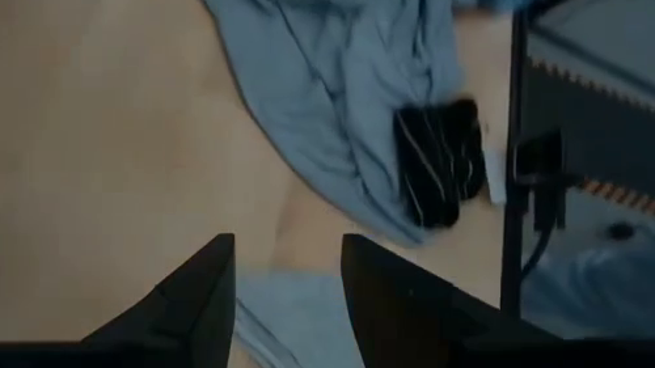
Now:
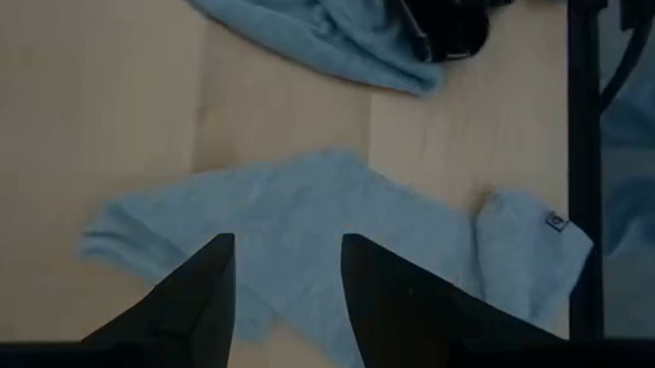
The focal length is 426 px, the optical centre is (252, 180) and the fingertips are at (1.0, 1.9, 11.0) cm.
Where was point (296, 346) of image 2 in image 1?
out of view
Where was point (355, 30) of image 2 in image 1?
[380, 199]
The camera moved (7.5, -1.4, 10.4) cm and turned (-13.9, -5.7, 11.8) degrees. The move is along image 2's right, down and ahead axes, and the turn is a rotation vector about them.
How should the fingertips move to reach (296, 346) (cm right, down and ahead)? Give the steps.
Match in image 1: out of view, so can't triangulate
Depth by eye ≈ 19.9 cm
Right of the camera = (x - centre x) * depth / focal length = (296 - 252) * 19.9 / 426 = 2.1 cm
Down from the camera = (y - centre y) * depth / focal length = (346 - 180) * 19.9 / 426 = 7.8 cm
From the fingertips = (right, down, depth) - fingertips = (2.1, 7.8, 19.9) - (1.0, 1.9, 11.0) = (1.1, 5.9, 8.9) cm
Between the fingers? no
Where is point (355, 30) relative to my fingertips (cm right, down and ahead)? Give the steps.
Match in image 1: (380, 199)
Lens distortion: small
Corrected for the turn = (380, 199) rotated by (13.9, 5.7, -11.8) degrees = (422, 61)
Parallax in x = 422 - 355 = 67 px
Pixels from centre = 422 - 252 = 170 px
Depth = (focal length * move right - pixels from centre * move ahead) / parallax = (426 * 7.5 - 170 * 10.4) / 67 = (3195 - 1768) / 67 = 1427 / 67 = 21.3 cm
Right of the camera = (x - centre x) * depth / focal length = (355 - 252) * 21.3 / 426 = 5.2 cm
Down from the camera = (y - centre y) * depth / focal length = (30 - 180) * 21.3 / 426 = -7.5 cm
From the fingertips = (right, down, depth) - fingertips = (5.2, -7.5, 21.3) - (1.0, 1.9, 11.0) = (4.2, -9.4, 10.3) cm
Between the fingers? no
